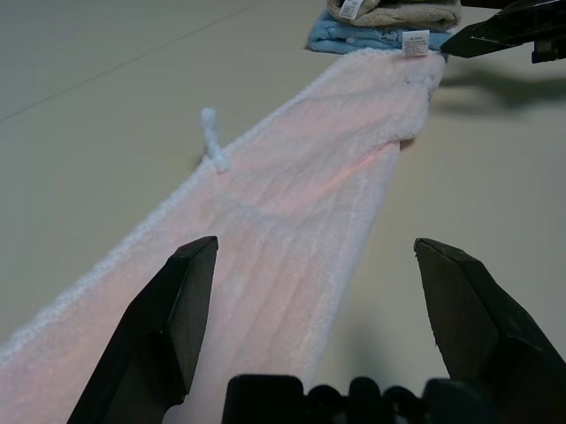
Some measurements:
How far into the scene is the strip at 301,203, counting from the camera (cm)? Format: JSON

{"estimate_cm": 22.9}

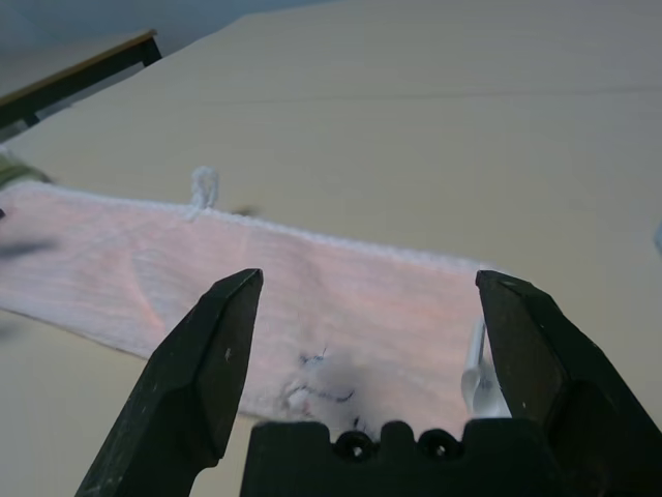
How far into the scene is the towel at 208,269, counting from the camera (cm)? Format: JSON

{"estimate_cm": 26.5}

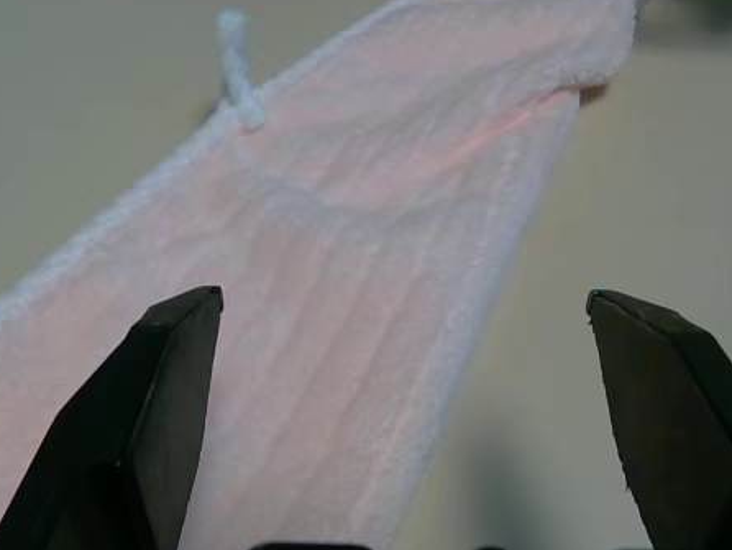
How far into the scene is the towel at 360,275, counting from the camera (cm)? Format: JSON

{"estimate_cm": 19.3}

